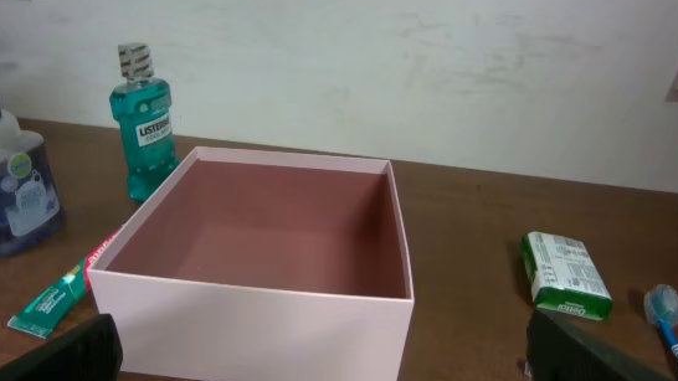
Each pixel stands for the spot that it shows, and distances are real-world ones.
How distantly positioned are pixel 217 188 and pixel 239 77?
261 millimetres

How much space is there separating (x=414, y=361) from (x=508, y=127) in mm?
398

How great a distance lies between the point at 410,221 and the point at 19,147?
40.9 cm

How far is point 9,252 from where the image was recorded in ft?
1.208

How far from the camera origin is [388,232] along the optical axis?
1.161ft

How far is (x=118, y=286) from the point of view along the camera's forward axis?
229mm

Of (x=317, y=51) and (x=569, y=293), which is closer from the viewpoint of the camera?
(x=569, y=293)

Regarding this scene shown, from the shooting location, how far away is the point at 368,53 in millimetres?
562

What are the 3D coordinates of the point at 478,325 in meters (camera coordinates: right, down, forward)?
(0.115, 0.112, 0.341)

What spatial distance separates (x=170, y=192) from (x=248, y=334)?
0.147 meters

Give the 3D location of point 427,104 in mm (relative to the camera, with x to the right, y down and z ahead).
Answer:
(126, -123, 584)

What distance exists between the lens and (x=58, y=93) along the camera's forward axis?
65.8cm

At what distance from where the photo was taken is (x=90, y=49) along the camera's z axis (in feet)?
2.011

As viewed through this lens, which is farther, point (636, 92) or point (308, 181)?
point (636, 92)

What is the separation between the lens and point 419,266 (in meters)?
0.403

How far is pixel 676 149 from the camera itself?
564mm

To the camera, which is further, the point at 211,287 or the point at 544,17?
the point at 544,17

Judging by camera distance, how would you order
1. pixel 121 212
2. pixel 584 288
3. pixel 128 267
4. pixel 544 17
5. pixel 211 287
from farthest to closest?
pixel 544 17 > pixel 121 212 > pixel 584 288 > pixel 128 267 > pixel 211 287

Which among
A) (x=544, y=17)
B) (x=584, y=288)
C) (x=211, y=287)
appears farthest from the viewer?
(x=544, y=17)

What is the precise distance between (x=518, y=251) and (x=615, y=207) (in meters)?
0.201

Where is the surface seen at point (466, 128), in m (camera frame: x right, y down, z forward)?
(0.182, -0.090, 0.593)

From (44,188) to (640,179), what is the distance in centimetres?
74.9

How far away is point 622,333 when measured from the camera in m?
0.346
